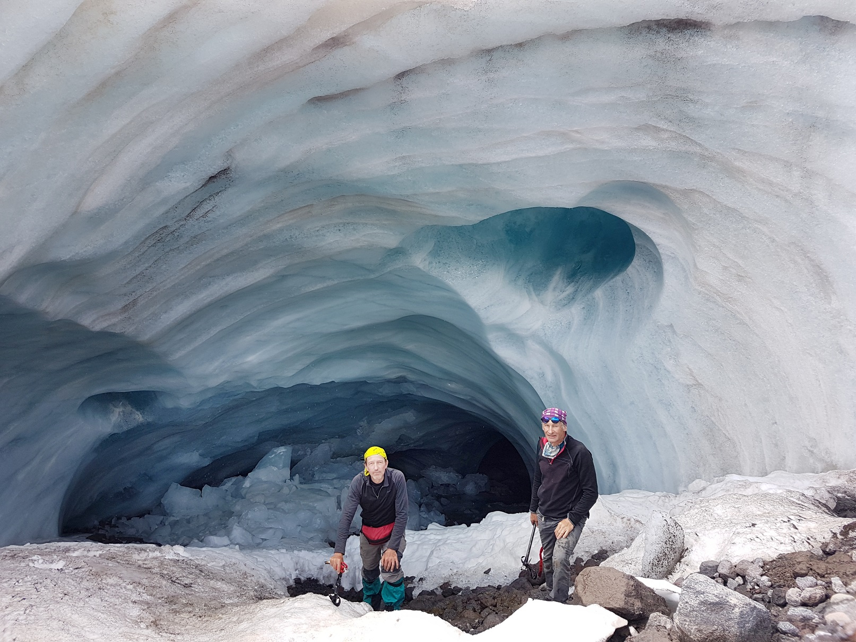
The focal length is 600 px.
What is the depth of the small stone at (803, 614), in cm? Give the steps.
Endpoints: (786, 613), (821, 618)
Real span ≈ 13.8 cm
Span in the image = √((821 - 786)² + (618 - 613)²) = 35 px
Depth = focal length × real span / span in the image = 600 × 13.8 / 35 = 236.6 cm
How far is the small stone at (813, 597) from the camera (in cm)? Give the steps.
Endpoints: (800, 595), (826, 595)
Real span ≈ 10.6 cm
Span in the image = 826 - 800 = 26 px
Depth = focal length × real span / span in the image = 600 × 10.6 / 26 = 244.6 cm
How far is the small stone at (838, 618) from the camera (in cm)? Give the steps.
Endpoints: (824, 615), (852, 621)
Real span ≈ 10.7 cm
Span in the image = √((852 - 824)² + (621 - 615)²) = 29 px
Depth = focal length × real span / span in the image = 600 × 10.7 / 29 = 221.4 cm
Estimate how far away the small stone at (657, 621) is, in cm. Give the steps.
Endpoints: (646, 623), (673, 625)
Real span ≈ 11.5 cm
Span in the image = √((673 - 646)² + (625 - 623)²) = 27 px
Depth = focal length × real span / span in the image = 600 × 11.5 / 27 = 255.6 cm
